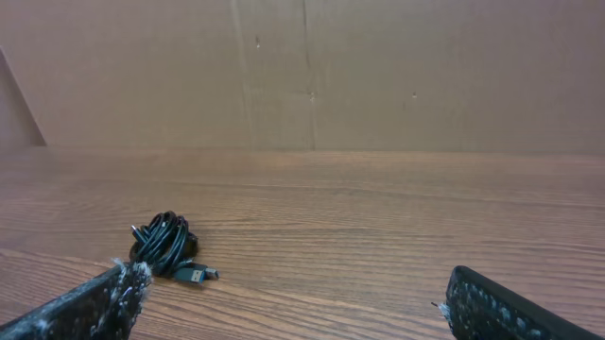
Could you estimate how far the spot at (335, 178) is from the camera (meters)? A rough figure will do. 0.53 meters.
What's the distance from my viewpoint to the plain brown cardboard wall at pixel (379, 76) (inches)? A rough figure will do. 22 inches.
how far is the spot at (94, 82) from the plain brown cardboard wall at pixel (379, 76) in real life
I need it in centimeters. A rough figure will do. 68 centimeters.
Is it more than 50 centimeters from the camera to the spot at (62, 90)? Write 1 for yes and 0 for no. 1
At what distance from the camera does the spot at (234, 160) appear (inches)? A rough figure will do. 26 inches.
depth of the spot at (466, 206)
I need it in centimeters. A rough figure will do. 42 centimeters.
